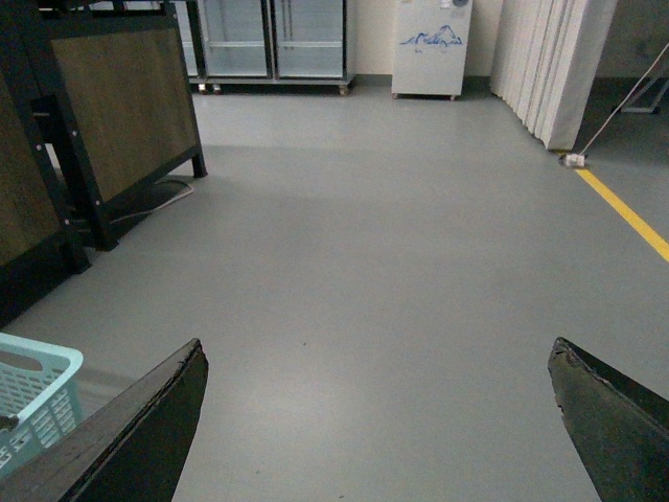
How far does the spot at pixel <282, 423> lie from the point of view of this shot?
Somewhere near 75.8 cm.
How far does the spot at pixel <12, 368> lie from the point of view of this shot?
Somewhere near 61.8 cm.
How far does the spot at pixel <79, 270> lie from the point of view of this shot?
Somewhere near 119.1 cm.
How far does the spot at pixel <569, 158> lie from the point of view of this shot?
Somewhere near 192.5 cm.
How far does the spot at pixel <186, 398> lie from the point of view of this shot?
Somewhere near 8.9 cm.
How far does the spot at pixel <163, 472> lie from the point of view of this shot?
Somewhere near 8.3 cm.
